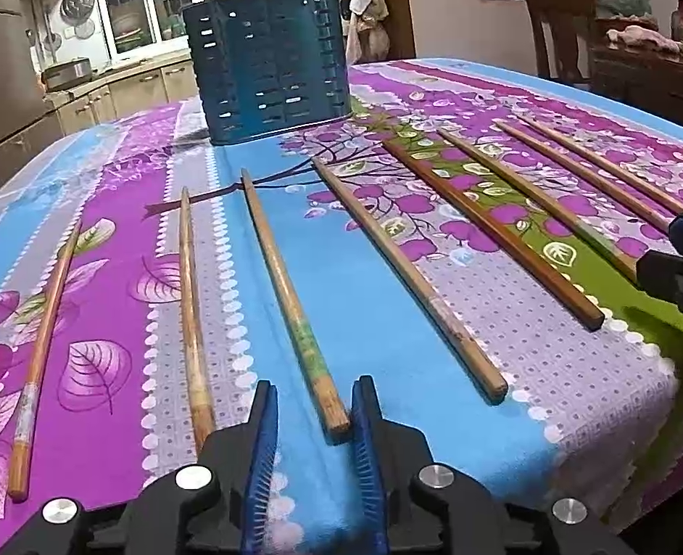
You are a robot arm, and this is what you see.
[request] Depth of the flowered tablecloth at pixel (x=112, y=217) from the viewer (mm)?
[reply] Estimated at 294 millimetres.
[request] Where along the depth axis is the blue slotted utensil holder at pixel (x=271, y=72), counting from the camera (mm)?
[reply] About 383 millimetres.
[request] How far from the camera would you say point (x=107, y=278) is (mm)?
[reply] That's 220 millimetres.
[request] i need the depth for point (x=492, y=141)
In mm, please.
[reply] About 335 millimetres.
[request] Determine whether point (x=304, y=215) is positioned at a distance of less than 500 millimetres from the camera. Yes or no?
[reply] Yes.
[request] What depth would a depth sensor at the camera report for point (x=167, y=347) (mm)?
[reply] 169 millimetres, roughly.
